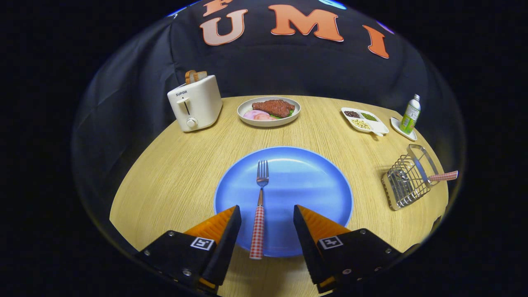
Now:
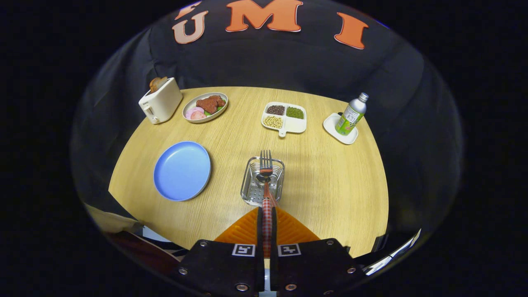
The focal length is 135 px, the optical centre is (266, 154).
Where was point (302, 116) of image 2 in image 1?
[375, 119]
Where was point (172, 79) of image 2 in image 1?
[213, 76]
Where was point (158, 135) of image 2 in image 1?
[198, 147]
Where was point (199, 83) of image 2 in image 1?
[232, 95]
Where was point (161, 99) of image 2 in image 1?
[205, 92]
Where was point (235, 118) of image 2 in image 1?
[317, 122]
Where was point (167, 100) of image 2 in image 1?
[211, 97]
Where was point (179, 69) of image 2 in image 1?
hidden
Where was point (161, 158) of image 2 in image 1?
[226, 176]
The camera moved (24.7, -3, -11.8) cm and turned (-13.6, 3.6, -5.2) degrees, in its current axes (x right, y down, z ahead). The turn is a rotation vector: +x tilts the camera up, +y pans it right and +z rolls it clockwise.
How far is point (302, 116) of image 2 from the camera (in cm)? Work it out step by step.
Match in image 1: (375, 119)
Lens distortion: too large to triangulate
Depth by eye ≈ 43.8 cm
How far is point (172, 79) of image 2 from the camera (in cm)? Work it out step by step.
Match in image 1: (213, 76)
Lens distortion: too large to triangulate
Depth by eye ≈ 39.8 cm
